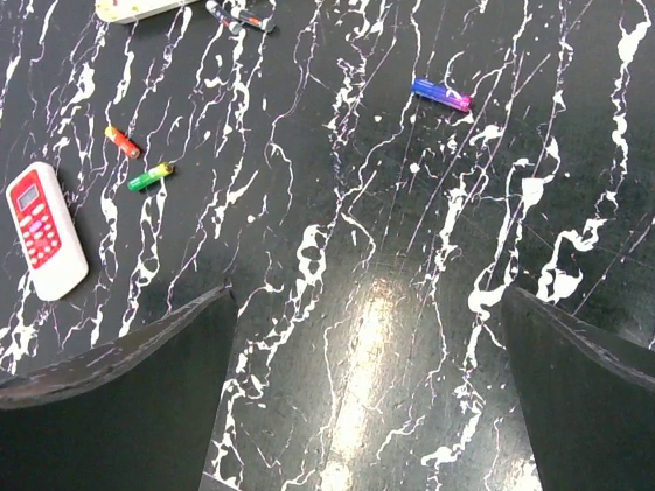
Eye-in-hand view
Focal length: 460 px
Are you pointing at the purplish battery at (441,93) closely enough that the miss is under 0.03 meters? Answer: no
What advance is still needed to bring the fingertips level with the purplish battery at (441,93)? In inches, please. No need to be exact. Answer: Looks like 8 inches.
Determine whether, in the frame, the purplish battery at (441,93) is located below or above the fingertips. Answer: In the frame, the purplish battery at (441,93) is above the fingertips.
